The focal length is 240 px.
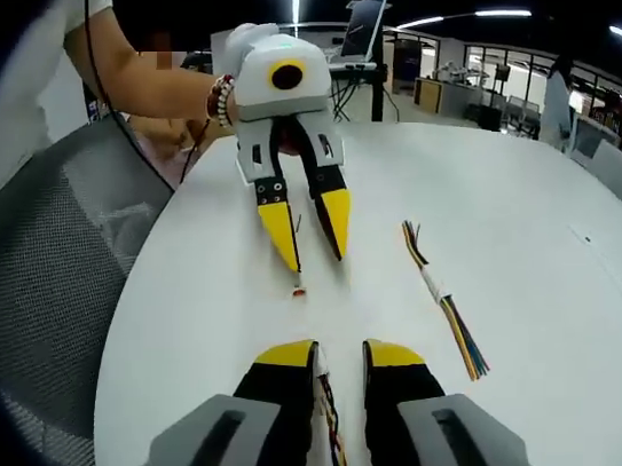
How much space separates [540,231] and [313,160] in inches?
11.26

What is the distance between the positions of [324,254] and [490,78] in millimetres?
5607

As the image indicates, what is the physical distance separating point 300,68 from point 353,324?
0.598ft

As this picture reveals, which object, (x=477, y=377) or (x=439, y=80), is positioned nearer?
(x=477, y=377)

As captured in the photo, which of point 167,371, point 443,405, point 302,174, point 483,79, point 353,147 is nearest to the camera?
point 443,405

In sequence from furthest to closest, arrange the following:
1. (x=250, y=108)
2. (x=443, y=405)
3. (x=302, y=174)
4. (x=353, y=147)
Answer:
(x=353, y=147), (x=302, y=174), (x=250, y=108), (x=443, y=405)

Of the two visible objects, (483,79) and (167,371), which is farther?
(483,79)

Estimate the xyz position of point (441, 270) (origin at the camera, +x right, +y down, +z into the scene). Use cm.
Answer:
(10.7, 3.1, 17.8)

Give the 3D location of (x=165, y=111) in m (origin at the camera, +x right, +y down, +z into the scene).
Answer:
(-0.196, -0.158, 0.247)

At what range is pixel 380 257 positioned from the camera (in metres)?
0.196

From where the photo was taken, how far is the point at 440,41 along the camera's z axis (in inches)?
138.92

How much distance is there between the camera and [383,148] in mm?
400

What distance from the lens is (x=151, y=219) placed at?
280mm

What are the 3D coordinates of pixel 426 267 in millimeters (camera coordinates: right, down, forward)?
(90, 27, 173)

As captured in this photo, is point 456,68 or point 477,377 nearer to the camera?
point 477,377

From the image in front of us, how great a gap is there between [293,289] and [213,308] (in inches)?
2.56

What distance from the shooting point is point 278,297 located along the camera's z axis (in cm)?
17.4

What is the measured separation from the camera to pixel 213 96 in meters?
0.213

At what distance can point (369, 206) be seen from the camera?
0.256 metres

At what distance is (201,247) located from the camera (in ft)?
0.738

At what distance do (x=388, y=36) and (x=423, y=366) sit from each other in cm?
616.4

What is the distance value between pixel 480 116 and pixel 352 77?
4502mm

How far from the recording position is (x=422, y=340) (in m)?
0.135
